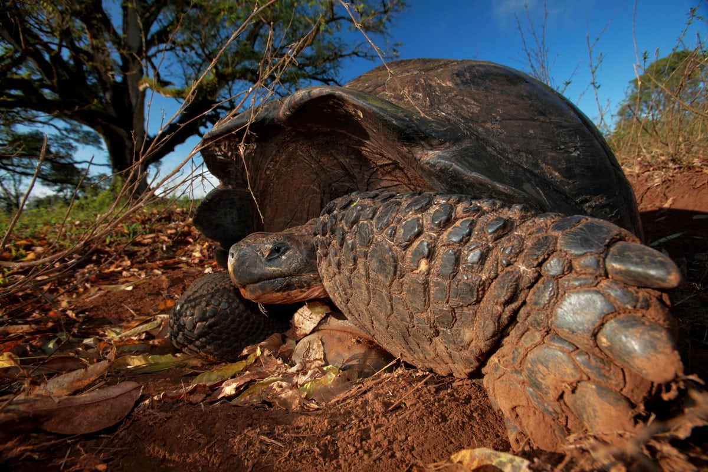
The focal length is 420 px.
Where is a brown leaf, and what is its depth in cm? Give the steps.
Pixel: (75, 410)
Edges: (0, 419), (134, 401)
Apparent size = √((134 − 0)² + (419 − 401)²) = 135 px
Physical size ≈ 16.0 cm
Distance = focal length × physical size ÷ apparent size = 420 × 16.0 ÷ 135 = 49.8 cm
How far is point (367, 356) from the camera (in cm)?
68.1
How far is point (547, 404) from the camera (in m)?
0.416
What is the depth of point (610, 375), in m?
0.388
